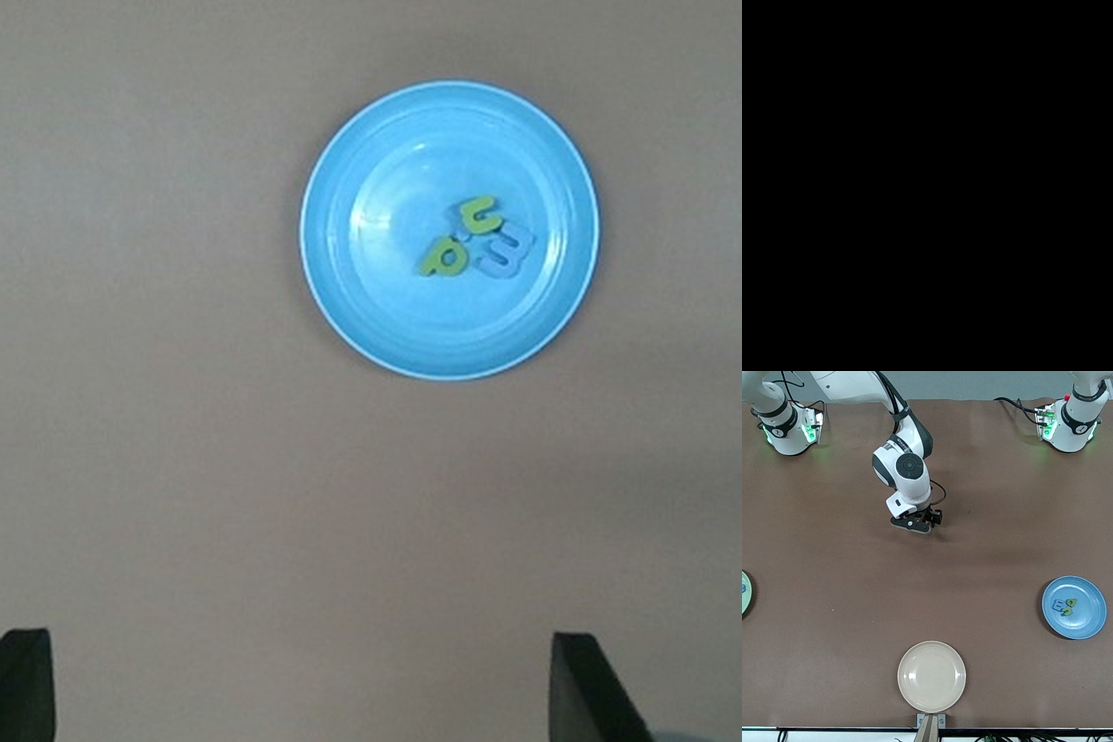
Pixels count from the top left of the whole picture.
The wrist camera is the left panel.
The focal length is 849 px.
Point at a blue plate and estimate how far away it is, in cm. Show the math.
Pixel: (370, 287)
Endpoints: (300, 231), (599, 231)
Size in the image = 599 − 300 = 299 px
Actual size ≈ 20.0 cm
Distance = focal length × actual size ÷ size in the image = 849 × 20.0 ÷ 299 = 56.8 cm
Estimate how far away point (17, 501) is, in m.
0.639
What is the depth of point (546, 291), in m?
0.579
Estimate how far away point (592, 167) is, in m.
0.581
